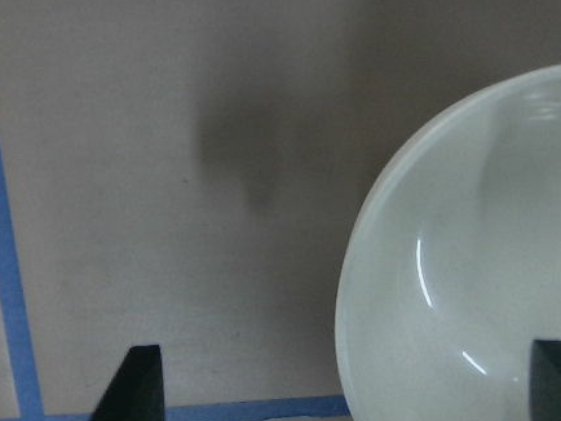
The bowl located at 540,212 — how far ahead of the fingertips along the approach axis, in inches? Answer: About 3.2 in.
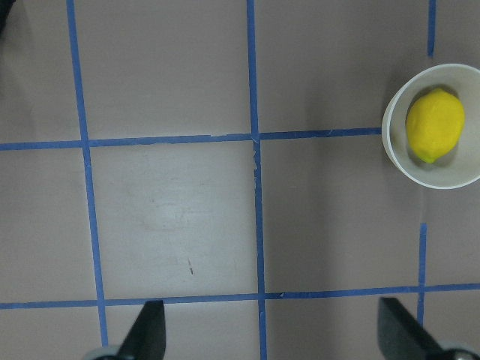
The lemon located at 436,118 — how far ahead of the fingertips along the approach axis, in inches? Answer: About 11.2 in.
